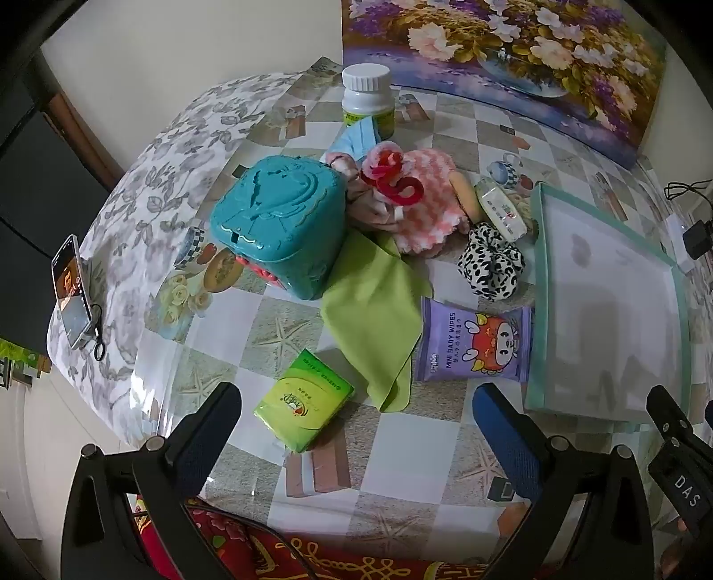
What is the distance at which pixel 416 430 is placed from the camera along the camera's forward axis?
0.189 meters

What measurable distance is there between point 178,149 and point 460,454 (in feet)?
1.911

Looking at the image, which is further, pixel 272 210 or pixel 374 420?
pixel 374 420

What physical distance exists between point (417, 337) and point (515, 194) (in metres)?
0.214

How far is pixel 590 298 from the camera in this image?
8.19 inches

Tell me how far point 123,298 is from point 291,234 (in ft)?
0.901

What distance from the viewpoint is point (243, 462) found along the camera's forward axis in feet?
0.607

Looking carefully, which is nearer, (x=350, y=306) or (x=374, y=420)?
(x=374, y=420)

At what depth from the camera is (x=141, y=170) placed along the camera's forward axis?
1.144ft

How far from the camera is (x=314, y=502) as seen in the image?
0.169m

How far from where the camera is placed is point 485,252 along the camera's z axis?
0.606 feet

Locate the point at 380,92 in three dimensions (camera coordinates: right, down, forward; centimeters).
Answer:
(2.6, -22.1, 21.9)

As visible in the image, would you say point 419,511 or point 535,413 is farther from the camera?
point 535,413

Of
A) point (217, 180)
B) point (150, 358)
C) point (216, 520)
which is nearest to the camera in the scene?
point (216, 520)

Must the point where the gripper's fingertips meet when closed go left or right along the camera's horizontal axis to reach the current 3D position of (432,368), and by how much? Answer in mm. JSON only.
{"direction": "right", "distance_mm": 58}

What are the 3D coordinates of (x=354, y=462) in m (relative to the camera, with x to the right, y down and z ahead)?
(-0.001, 0.117, 0.182)

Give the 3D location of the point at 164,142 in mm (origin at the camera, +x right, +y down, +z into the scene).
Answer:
(-384, -331, 374)

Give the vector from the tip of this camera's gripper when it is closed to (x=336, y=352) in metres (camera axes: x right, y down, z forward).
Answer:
(-0.015, 0.002, 0.086)

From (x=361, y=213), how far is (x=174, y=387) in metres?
0.228

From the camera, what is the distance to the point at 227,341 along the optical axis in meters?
0.223

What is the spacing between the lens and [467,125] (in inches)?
12.16

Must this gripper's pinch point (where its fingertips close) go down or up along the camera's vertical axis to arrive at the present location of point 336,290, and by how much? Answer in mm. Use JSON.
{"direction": "up", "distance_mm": 48}

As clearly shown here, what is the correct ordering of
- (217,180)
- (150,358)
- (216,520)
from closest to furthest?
(216,520), (150,358), (217,180)

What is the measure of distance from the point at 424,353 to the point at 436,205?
0.134 m

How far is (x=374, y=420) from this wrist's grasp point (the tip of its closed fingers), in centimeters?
8.3

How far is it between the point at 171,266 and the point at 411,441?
0.988 feet

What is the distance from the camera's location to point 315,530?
0.159 meters
